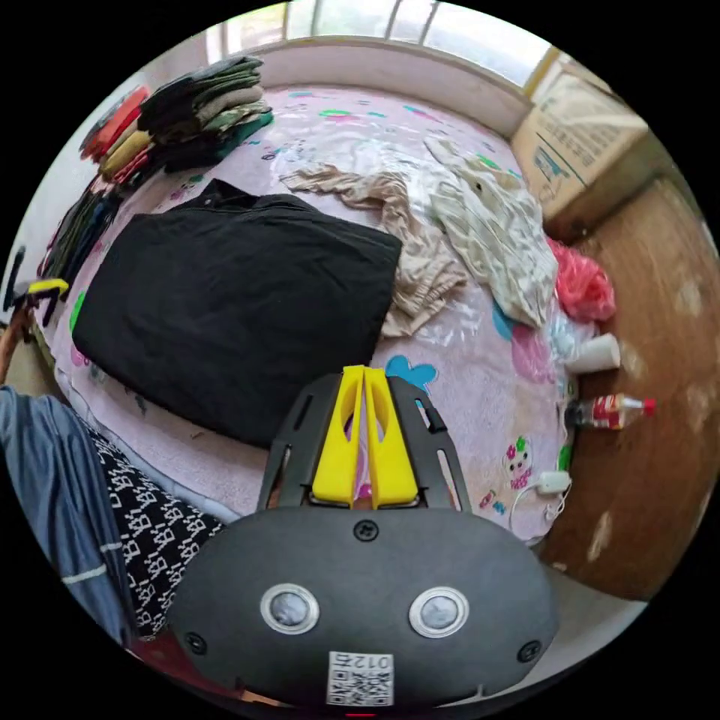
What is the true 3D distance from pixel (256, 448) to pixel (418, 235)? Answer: That's roughly 57.3 cm.
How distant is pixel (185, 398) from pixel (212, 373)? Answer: My estimate is 7.7 cm.
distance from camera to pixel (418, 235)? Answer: Pixel (418, 235) sits about 44.0 cm away.
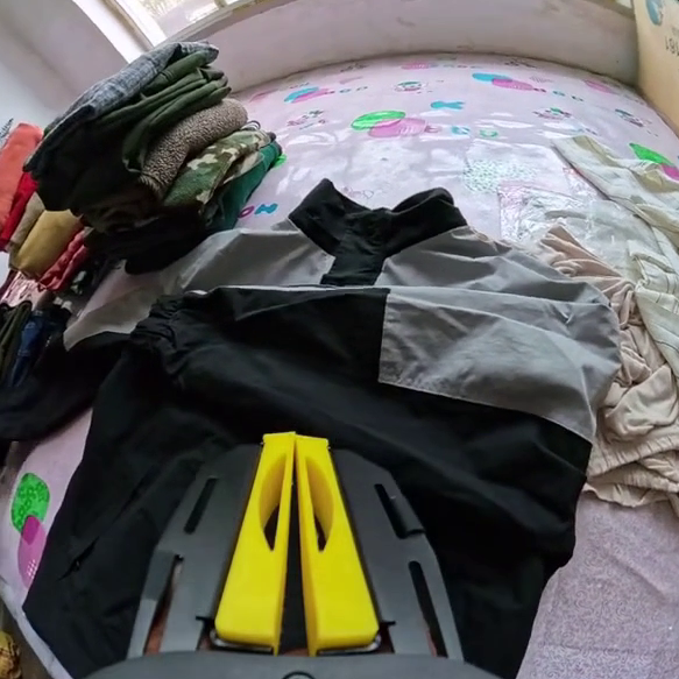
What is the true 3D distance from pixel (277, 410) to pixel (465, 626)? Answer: That's roughly 31.2 cm.
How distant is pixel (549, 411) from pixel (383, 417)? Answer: My estimate is 18.0 cm.
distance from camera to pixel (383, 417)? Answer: Pixel (383, 417) sits about 35.8 cm away.
